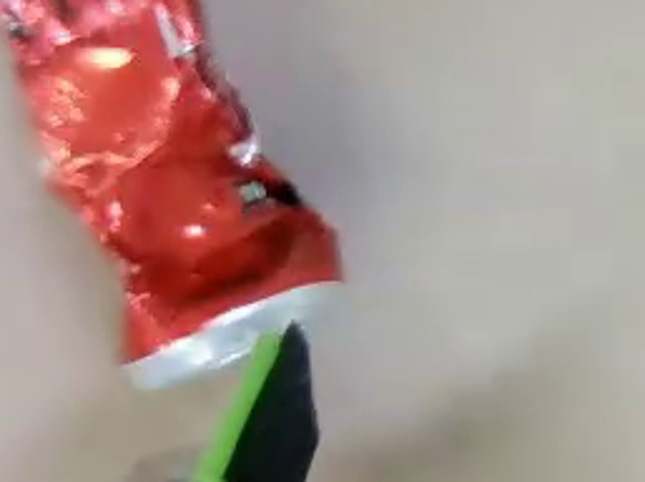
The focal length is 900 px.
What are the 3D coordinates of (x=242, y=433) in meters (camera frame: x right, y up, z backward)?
(-0.011, -0.025, -0.119)

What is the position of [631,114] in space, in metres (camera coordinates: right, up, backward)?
(0.078, 0.032, -0.219)

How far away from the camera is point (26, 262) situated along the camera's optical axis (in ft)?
0.697

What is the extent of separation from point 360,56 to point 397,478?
0.331 ft

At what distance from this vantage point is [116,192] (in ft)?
0.555

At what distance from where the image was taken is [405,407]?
21.0cm

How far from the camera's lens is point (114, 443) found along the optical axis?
209mm

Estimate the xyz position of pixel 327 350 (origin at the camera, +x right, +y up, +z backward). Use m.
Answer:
(0.001, -0.025, -0.209)

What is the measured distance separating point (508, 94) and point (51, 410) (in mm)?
135

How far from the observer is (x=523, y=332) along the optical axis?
214 mm

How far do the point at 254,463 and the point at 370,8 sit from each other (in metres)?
0.131

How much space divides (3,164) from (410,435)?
117 mm

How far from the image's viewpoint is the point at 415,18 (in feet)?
0.711

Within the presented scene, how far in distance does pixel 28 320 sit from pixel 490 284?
11.2 cm

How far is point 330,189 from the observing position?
0.695 ft

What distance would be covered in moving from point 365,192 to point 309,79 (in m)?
0.030

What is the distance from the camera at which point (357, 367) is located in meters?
0.210

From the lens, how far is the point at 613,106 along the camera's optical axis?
0.219 m
